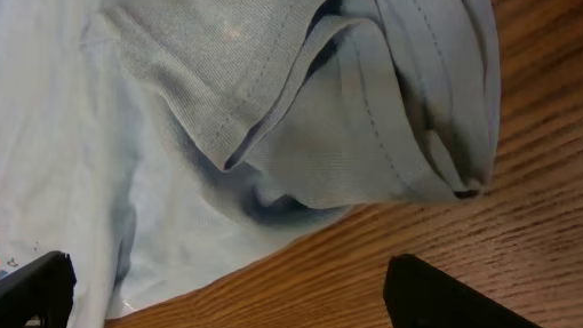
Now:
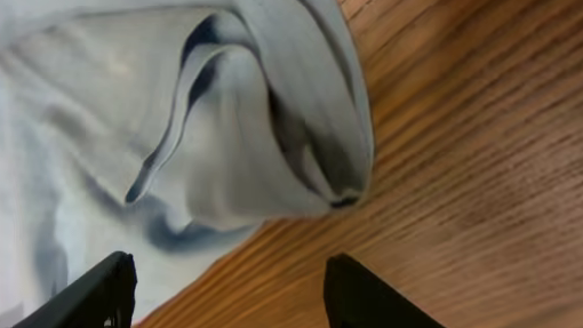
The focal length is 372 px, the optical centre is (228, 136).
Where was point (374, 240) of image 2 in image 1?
[475, 239]
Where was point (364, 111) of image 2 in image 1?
[493, 102]
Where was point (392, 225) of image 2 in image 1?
[500, 226]
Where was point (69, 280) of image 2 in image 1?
[134, 241]
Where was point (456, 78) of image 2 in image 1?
out of view
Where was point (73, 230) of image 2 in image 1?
[149, 191]
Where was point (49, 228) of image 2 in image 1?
[127, 186]
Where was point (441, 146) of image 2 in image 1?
[581, 148]
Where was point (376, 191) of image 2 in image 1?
[489, 188]
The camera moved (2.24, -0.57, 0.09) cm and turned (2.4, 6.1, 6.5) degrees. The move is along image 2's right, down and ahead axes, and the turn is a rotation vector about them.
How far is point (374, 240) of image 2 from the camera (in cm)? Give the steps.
Same point in image 1: (475, 239)
Lens distortion: small
Corrected for the turn = (475, 239) rotated by (-2.4, -6.1, -6.5) degrees = (434, 224)
Parallax in x = 434 - 374 = 60 px
Pixels from centre = 434 - 228 = 206 px
Depth = (focal length · move right - pixels from centre · move ahead) / parallax = (372 · 2.24 - 206 · 0.09) / 60 = (833.28 - 18.54) / 60 = 814.74 / 60 = 13.6 cm
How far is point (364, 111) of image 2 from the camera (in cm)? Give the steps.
Same point in image 1: (493, 102)
Lens distortion: small
Corrected for the turn = (493, 102) rotated by (-2.4, -6.1, -6.5) degrees = (432, 94)
Parallax in x = 432 - 364 = 68 px
Pixels from centre = 432 - 228 = 204 px
Depth = (focal length · move right - pixels from centre · move ahead) / parallax = (372 · 2.24 - 204 · 0.09) / 68 = (833.28 - 18.36) / 68 = 814.92 / 68 = 12.0 cm
